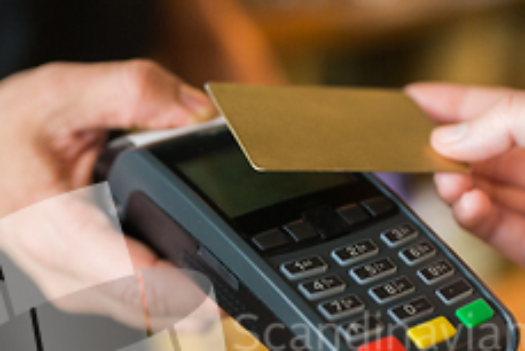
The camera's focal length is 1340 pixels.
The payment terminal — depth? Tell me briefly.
Its depth is about 44.8 cm.
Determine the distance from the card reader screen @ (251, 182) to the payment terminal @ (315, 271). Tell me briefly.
Somewhere around 4.2 cm.
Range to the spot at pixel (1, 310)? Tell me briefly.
I'd say 48.5 cm.
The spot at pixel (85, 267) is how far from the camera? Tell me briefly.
Around 49.1 cm.
